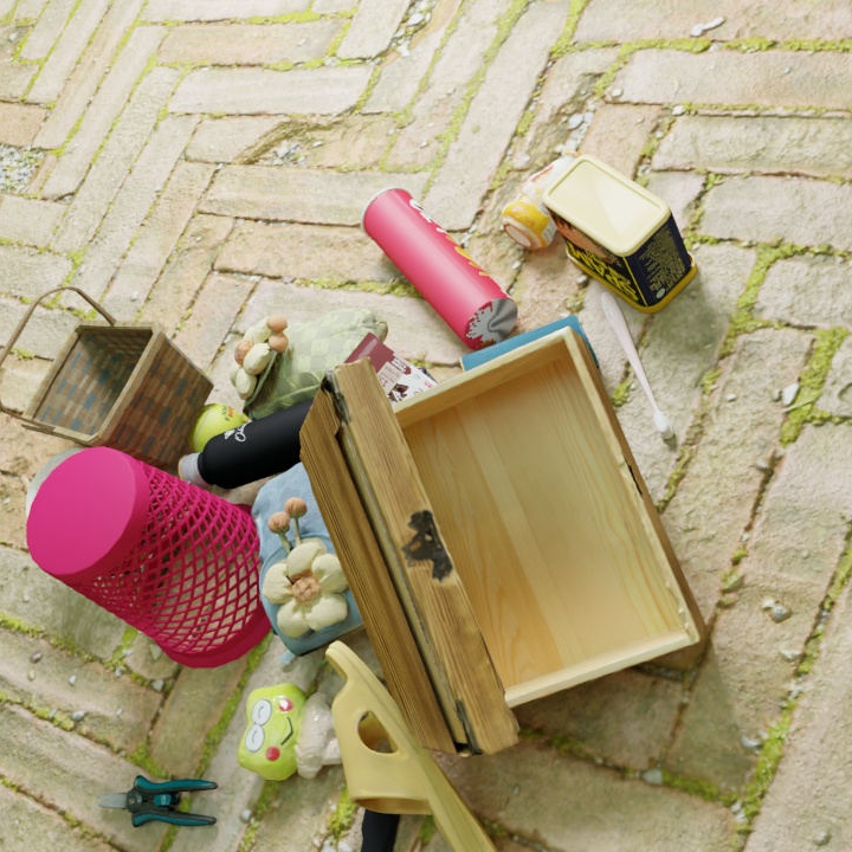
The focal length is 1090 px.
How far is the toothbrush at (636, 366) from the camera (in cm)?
105.4
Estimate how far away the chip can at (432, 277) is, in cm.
117.8
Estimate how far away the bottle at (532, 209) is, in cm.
115.4
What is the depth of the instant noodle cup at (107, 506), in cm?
121.8
